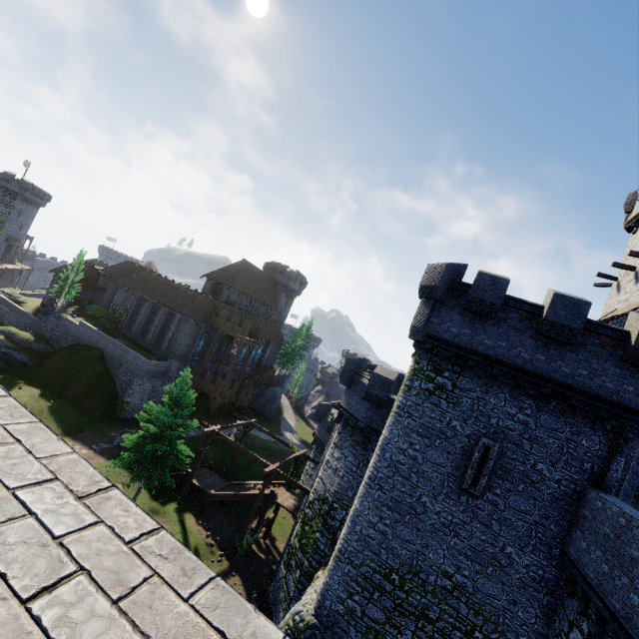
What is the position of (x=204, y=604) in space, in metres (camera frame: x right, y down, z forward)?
(-0.47, 1.16, 1.31)

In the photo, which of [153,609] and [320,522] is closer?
[153,609]

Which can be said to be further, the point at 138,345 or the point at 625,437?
the point at 138,345

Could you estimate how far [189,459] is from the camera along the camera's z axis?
2438 cm

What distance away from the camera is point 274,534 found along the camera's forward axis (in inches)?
1145

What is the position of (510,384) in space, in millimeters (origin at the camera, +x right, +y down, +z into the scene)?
(8355, 2858, 13961)

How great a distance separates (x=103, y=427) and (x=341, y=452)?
2575 cm

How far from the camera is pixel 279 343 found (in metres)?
63.9

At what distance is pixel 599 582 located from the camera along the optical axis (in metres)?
9.72

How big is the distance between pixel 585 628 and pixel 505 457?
5264mm

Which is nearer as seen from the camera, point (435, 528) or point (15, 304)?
point (435, 528)

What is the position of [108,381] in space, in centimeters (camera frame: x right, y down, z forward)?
(-2437, 720, 3688)

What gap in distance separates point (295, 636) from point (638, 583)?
13255 mm

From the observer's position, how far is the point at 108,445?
1172 inches

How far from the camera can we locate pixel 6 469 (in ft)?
5.09

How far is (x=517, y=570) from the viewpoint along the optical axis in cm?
1269

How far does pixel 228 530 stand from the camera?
26.4 metres

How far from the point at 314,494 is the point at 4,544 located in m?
23.2

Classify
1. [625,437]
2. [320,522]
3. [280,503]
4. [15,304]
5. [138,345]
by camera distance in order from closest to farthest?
[625,437] < [320,522] < [280,503] < [138,345] < [15,304]

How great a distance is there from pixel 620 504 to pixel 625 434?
10.6ft

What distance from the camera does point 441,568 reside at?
1352 cm

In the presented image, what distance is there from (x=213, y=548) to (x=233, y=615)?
27795 mm

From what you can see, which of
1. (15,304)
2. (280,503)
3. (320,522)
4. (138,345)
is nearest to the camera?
(320,522)
